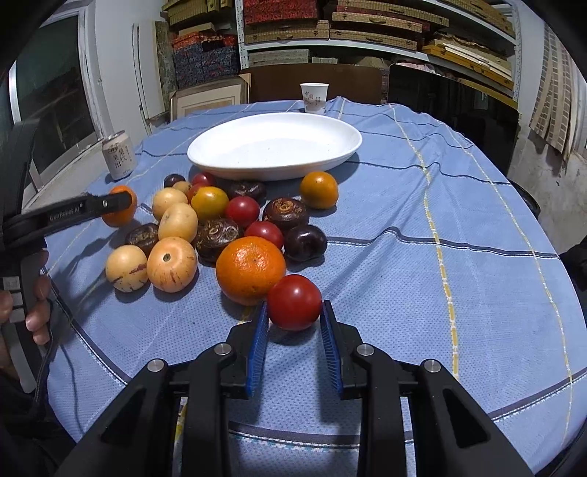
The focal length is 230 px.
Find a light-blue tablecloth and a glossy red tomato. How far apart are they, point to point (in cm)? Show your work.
Light-blue tablecloth: at (421, 228), depth ≈ 20.1 cm
Glossy red tomato: at (294, 301), depth ≈ 11.4 cm
Gap across the image ≈ 13.6 cm
Depth gap = 20.1 - 11.4 = 8.7 cm
Total distance = √(gap across the image² + depth gap²) = √(13.6² + 8.7²) = 16.1 cm
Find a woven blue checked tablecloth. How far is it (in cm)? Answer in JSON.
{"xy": [421, 264], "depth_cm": 17.0}
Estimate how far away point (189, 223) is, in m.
0.180
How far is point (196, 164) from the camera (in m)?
0.241
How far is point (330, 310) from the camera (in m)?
0.110
